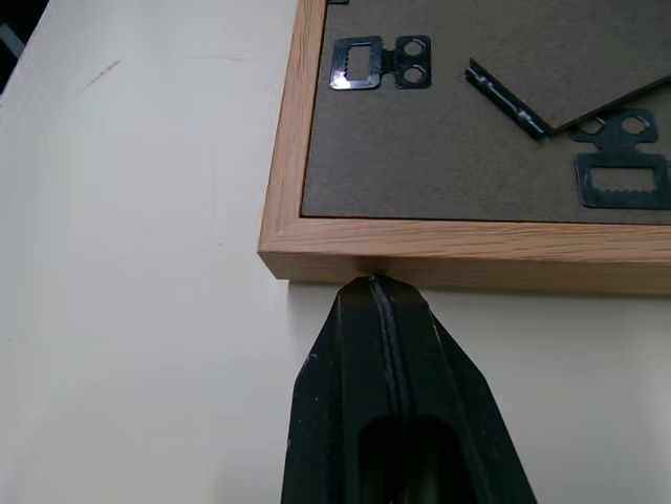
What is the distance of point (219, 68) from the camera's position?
169 millimetres

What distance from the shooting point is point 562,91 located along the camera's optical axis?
0.336 ft

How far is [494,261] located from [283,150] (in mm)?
56

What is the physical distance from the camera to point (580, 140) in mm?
97

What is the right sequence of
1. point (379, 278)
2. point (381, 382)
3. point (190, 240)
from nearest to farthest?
point (381, 382)
point (379, 278)
point (190, 240)

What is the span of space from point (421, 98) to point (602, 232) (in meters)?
0.052

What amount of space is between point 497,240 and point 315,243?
39mm

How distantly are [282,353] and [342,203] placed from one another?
0.049 m

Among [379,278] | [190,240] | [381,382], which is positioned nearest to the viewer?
[381,382]

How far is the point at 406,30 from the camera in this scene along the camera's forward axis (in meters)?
0.117

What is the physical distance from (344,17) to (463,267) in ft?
0.276

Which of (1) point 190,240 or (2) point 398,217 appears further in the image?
(1) point 190,240

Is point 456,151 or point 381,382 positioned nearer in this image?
point 381,382

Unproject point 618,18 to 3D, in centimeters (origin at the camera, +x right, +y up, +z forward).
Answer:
(8.1, 6.6, 11.6)

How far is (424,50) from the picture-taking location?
0.370ft

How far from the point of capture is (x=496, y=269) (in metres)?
0.090

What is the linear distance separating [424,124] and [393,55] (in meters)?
0.026

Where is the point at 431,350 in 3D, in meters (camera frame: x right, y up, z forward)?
(0.016, -0.016, 0.066)

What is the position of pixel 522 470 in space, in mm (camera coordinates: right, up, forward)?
(25, -29, 54)

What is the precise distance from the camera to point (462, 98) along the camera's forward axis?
0.343 feet

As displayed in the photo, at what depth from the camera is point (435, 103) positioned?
10.5cm

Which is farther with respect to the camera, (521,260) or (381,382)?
(521,260)

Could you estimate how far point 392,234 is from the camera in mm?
90
